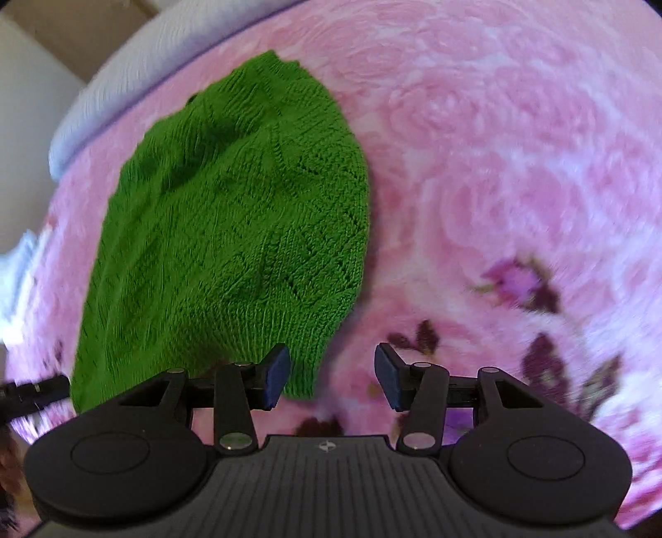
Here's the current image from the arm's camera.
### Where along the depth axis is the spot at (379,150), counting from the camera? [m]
0.234 m

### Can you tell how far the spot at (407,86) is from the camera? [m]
0.255 m

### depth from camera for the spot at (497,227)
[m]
0.171 m

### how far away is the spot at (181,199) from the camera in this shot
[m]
0.301 m

